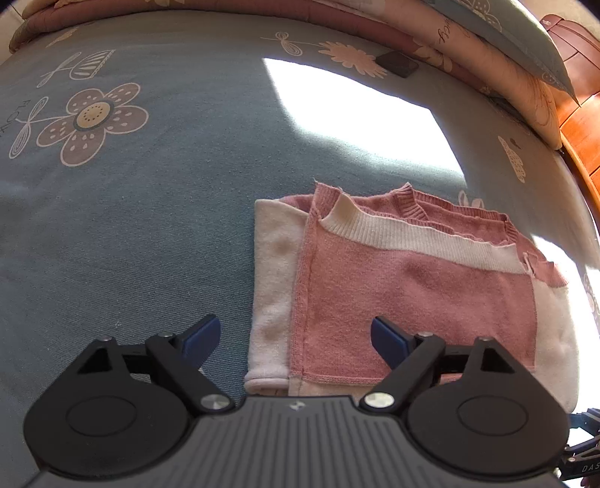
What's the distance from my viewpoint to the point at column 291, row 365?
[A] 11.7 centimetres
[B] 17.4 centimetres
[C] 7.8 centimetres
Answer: B
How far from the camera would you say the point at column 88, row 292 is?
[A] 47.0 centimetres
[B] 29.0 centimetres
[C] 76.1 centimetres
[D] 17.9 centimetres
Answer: D
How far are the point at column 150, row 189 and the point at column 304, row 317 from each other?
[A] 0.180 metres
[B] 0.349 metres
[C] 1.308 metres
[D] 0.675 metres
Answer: A
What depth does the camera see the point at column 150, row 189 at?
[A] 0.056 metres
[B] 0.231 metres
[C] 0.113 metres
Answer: B
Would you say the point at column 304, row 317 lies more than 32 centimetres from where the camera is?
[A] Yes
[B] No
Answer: B
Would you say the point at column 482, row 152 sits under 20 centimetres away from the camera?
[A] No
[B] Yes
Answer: A
